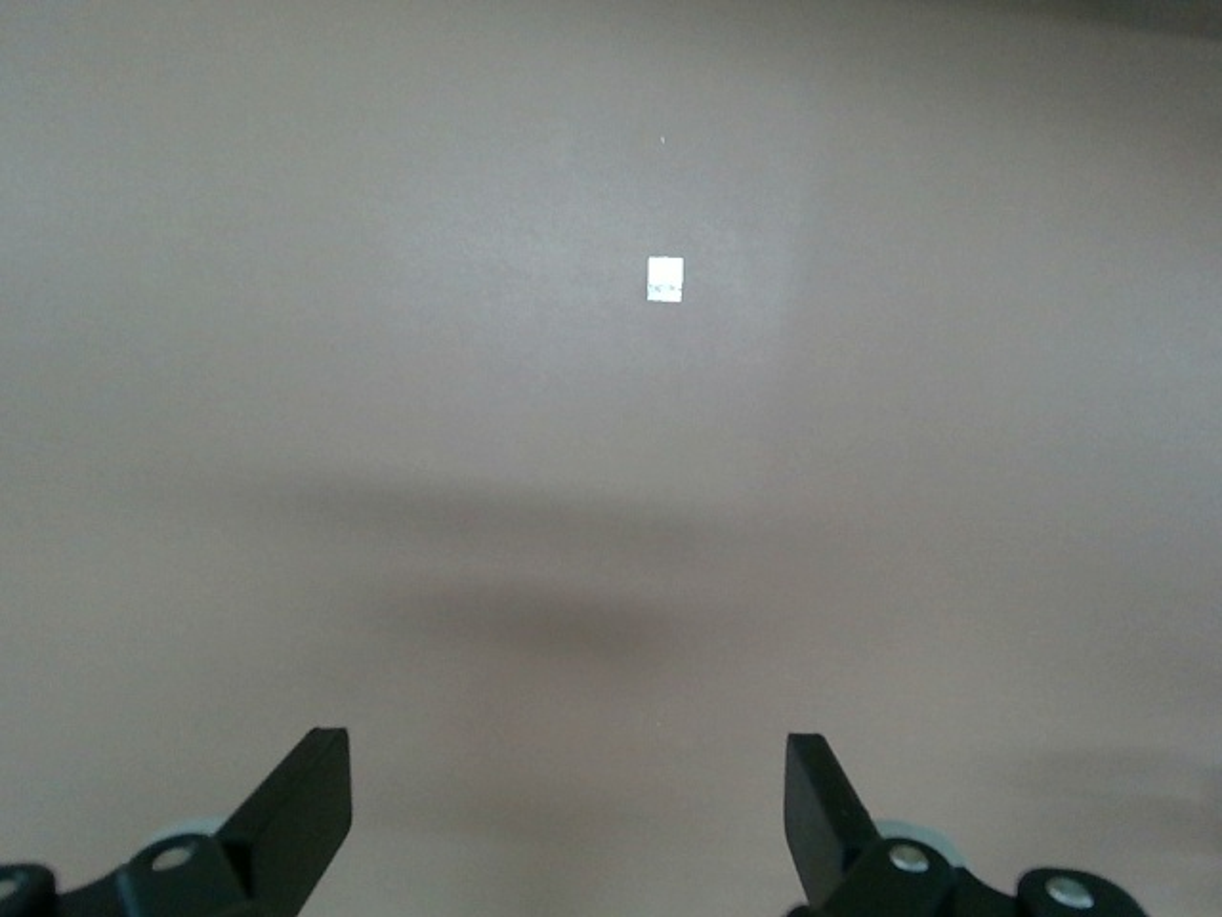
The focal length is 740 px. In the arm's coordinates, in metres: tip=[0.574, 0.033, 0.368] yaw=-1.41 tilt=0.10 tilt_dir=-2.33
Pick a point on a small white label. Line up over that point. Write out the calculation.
Small white label: pixel (665, 279)
Spot straight below the gripper: (571, 466)
Gap right in the picture ≈ 0.071 m
Gap up in the picture ≈ 0.130 m
Picture right, in the arm's axes = (cos(yaw), sin(yaw)) = (cos(-1.41), sin(-1.41)) = (0.160, -0.987)
Picture up, in the arm's axes = (-sin(yaw), cos(yaw)) = (0.987, 0.160)
Move = gap right × picture right + gap up × picture up = 0.071 × (0.160, -0.987) + 0.130 × (0.987, 0.160) = (0.140, -0.049) m
New position = tip + move = (0.574, 0.033) + (0.140, -0.049) = (0.714, -0.016) m
Distance to move = √(0.140² + (-0.049)²) = 0.148 m
Lined up before the move (within 0.02 m)? 0.148 ≥ 0.02, so no
